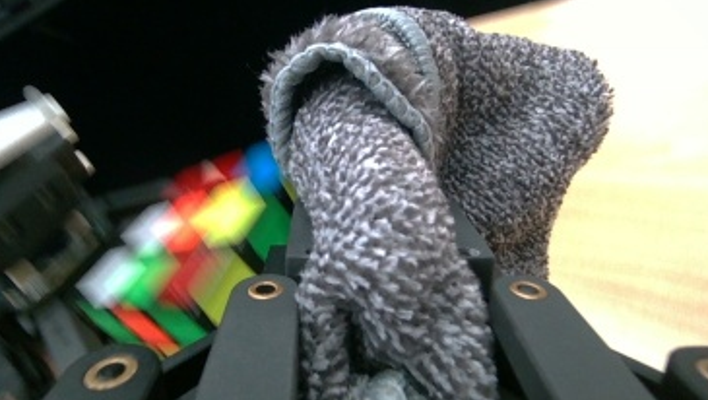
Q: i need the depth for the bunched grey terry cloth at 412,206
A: It's roughly 3 inches from the lens.
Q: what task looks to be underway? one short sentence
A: The gripper seems to be picking up or moving a grey cloth.
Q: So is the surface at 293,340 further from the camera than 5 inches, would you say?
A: No
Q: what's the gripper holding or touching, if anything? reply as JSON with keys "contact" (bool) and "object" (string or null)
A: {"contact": true, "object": "fuzzy grey cloth"}
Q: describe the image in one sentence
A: A fuzzy grey cloth with a lighter grey stitched edge is bunched between black gripper fingers, with a blurry multicoloured puzzle cube and some dark hardware to the left and a pale wood surface to the right.
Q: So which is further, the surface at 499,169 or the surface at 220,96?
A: It's the surface at 220,96.
